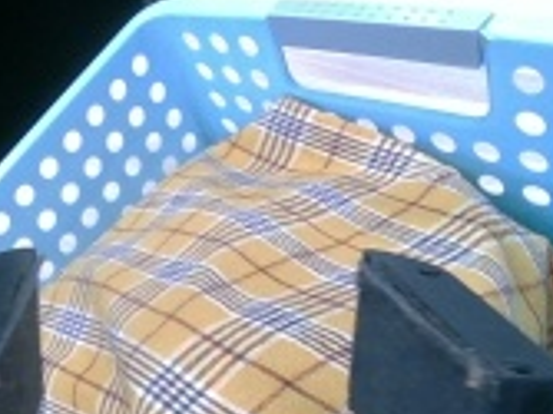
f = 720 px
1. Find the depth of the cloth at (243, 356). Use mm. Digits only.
158
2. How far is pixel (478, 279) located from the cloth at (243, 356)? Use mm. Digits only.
72
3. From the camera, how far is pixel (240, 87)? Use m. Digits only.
0.309
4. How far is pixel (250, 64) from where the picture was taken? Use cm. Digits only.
29.5
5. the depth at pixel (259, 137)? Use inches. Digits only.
11.6
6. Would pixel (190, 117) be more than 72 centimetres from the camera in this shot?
no
